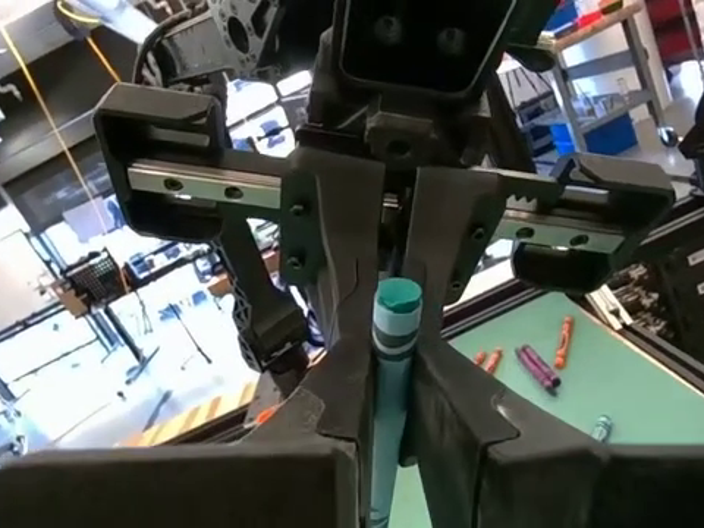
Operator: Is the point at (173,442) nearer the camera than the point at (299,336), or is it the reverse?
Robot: the point at (299,336)
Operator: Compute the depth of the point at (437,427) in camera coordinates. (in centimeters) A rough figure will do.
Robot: roughly 8 centimeters
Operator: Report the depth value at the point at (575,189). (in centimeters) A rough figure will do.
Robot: roughly 16 centimeters
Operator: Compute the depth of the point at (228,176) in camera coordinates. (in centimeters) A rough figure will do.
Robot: roughly 16 centimeters
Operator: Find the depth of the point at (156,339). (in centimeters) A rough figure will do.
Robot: roughly 326 centimeters
